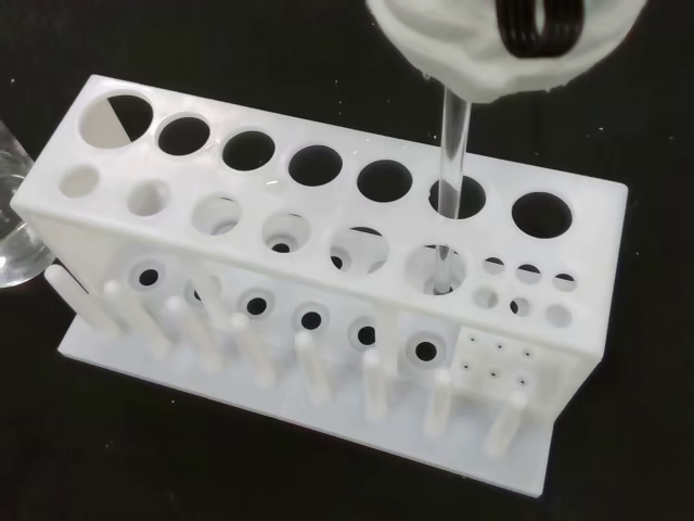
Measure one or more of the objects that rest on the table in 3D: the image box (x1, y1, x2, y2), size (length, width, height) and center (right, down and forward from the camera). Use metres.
1. white test tube rack: [13, 76, 627, 496], [0.260, 0.151, 0.091], [-0.025, -0.016, 0.302] m

